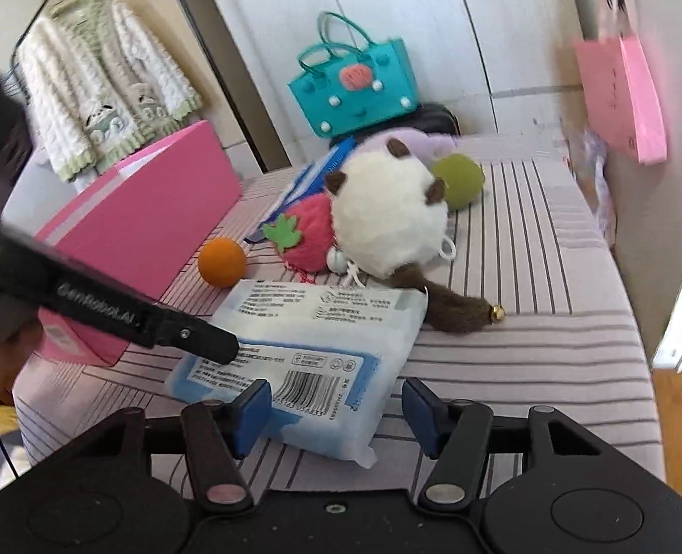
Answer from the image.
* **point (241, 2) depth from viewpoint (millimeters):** 891
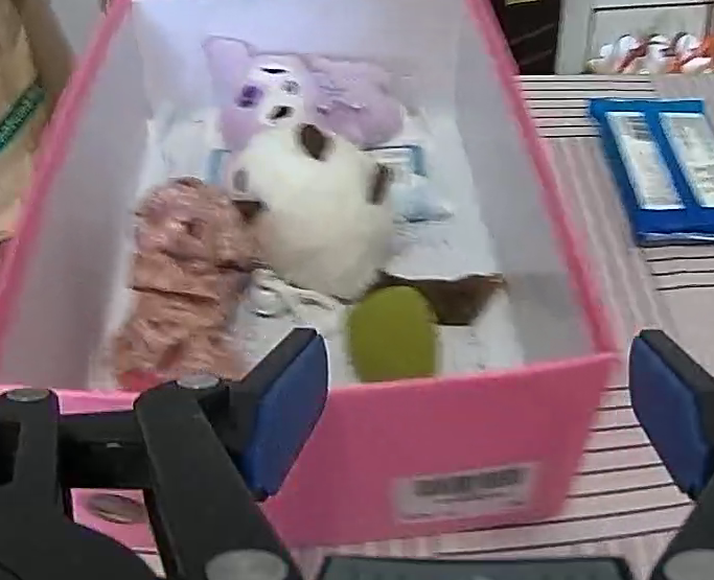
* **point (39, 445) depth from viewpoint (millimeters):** 87
